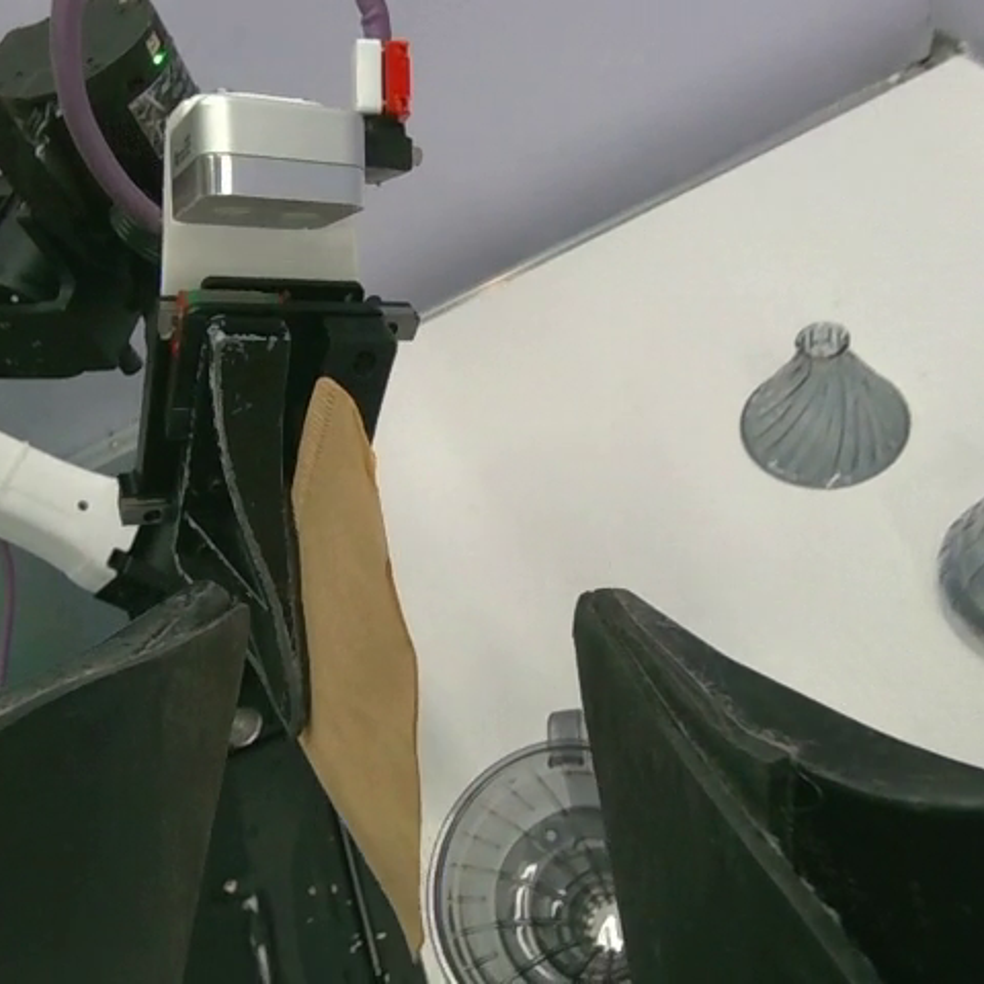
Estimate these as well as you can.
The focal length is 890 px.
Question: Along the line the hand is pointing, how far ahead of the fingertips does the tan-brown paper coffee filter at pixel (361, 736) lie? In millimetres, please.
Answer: 18 millimetres

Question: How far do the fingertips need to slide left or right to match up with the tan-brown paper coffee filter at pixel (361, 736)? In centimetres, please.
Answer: 1.4 centimetres to the left

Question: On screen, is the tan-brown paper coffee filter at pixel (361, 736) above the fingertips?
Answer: no

